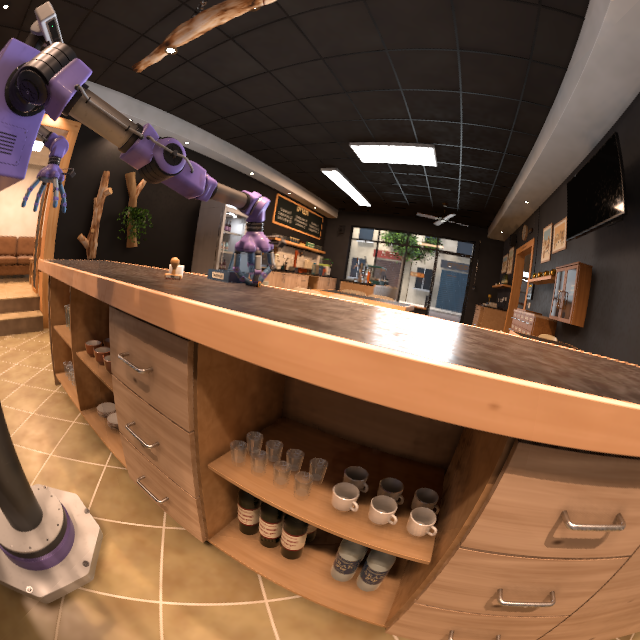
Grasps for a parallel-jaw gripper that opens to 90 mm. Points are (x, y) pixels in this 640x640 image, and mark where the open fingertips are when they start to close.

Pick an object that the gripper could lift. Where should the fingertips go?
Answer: [[366, 509], [387, 526]]

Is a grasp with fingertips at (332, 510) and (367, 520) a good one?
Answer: No

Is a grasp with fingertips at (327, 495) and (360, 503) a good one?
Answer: Yes

